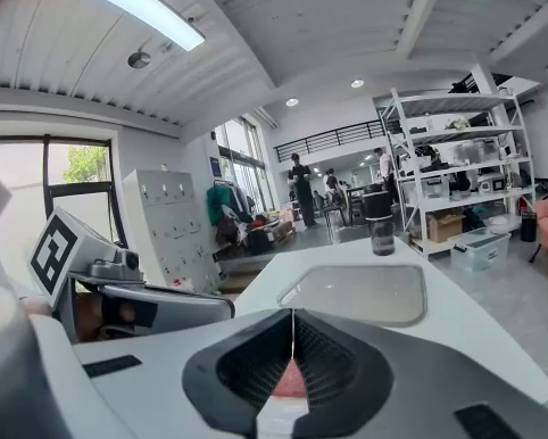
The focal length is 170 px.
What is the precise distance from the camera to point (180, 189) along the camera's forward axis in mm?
2351

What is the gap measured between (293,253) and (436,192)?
180.4 centimetres

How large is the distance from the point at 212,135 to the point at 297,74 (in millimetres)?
2616

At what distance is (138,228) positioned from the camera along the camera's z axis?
1.876 m

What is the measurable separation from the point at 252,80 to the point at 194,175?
2005 mm

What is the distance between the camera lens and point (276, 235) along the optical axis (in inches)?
130.80

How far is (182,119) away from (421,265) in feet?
12.039

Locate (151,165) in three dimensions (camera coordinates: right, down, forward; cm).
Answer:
(-192.0, -84.0, 238.7)

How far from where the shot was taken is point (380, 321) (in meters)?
0.257

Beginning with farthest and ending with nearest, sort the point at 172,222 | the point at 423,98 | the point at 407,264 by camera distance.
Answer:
the point at 172,222, the point at 423,98, the point at 407,264

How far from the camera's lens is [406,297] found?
28.9 centimetres

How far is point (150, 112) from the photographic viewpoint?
217.9 cm

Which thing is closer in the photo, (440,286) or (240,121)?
(440,286)

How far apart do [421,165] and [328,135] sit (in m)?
4.266

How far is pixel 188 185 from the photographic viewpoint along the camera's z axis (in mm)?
2494

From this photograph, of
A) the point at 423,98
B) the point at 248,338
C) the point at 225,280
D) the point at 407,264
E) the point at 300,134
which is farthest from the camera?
the point at 300,134

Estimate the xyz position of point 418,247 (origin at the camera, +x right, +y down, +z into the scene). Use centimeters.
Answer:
(174.1, 33.2, 163.5)

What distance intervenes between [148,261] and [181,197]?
964mm

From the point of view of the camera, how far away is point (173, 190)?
2.232m

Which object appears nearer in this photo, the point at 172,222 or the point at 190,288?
the point at 190,288

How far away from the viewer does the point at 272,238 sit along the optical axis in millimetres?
3145

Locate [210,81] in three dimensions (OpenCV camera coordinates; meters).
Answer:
(-0.916, -1.898, 1.983)

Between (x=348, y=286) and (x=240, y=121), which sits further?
(x=240, y=121)
